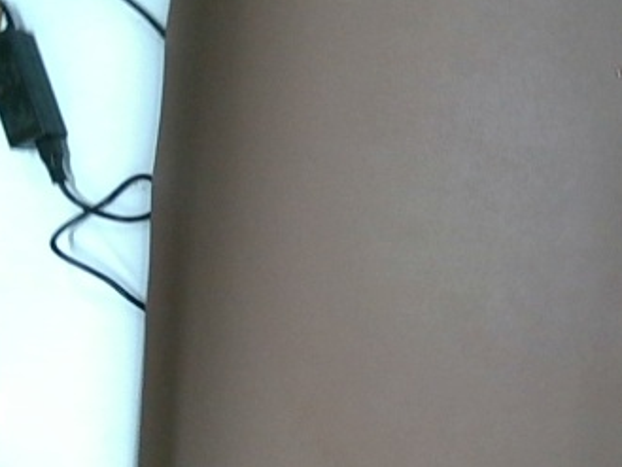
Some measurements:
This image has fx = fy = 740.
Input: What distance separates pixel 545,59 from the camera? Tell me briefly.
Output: About 555 mm from the camera.
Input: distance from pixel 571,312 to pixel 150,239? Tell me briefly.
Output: Best guess: 377 mm.
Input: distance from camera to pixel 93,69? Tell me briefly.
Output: 698 mm from the camera.
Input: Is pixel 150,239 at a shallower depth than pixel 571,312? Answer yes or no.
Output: no
